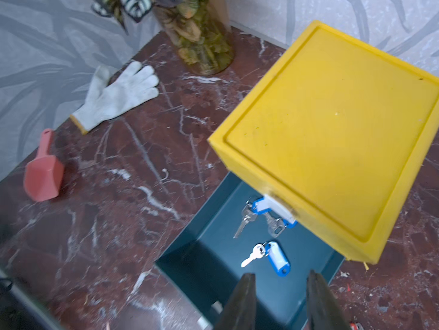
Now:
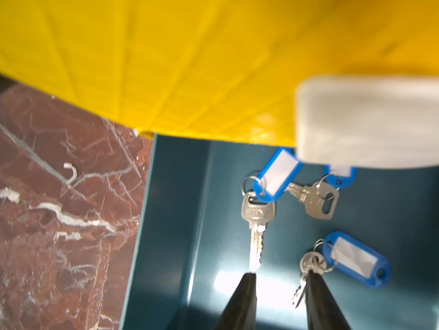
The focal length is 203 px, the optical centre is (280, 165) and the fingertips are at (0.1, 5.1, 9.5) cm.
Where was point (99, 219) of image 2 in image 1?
[172, 208]
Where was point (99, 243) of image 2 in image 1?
[167, 222]
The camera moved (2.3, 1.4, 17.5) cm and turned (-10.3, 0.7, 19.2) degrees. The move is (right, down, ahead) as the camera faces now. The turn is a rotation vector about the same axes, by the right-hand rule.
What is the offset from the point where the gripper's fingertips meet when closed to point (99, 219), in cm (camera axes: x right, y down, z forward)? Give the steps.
Same point in image 1: (172, 208)
Lens distortion: small
Corrected for the turn = (172, 208) rotated by (10.3, -0.7, -19.2) degrees = (186, 204)
Shift in x = 186 - 99 = 87 px
Pixels from centre = 186 - 280 = -94 px
Depth = (focal length · move right - pixels from centre · move ahead) / shift = (203 · 2.3 - (-94) · 17.5) / 87 = (466.9 - (-1645)) / 87 = 2111.9 / 87 = 24.3 cm
Right of the camera ≈ -21.6 cm
Down from the camera ≈ 6.0 cm
From the fingertips = (right, down, depth) - fingertips = (-21.6, 6.0, 24.3) - (0.1, 5.1, 9.5) = (-21.7, 0.9, 14.8) cm
If I closed now, would that point be between the fingertips? no
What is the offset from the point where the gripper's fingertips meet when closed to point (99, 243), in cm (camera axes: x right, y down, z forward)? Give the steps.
Same point in image 1: (167, 222)
Lens distortion: small
Corrected for the turn = (167, 222) rotated by (10.3, -0.7, -19.2) degrees = (187, 218)
Shift in x = 187 - 99 = 88 px
Pixels from centre = 187 - 280 = -93 px
Depth = (focal length · move right - pixels from centre · move ahead) / shift = (203 · 2.3 - (-93) · 17.5) / 88 = (466.9 - (-1627.5)) / 88 = 2094.4 / 88 = 23.8 cm
Right of the camera ≈ -21.3 cm
Down from the camera ≈ 8.6 cm
From the fingertips = (right, down, depth) - fingertips = (-21.3, 8.6, 23.8) - (0.1, 5.1, 9.5) = (-21.4, 3.5, 14.3) cm
If I closed now, would that point be between the fingertips? no
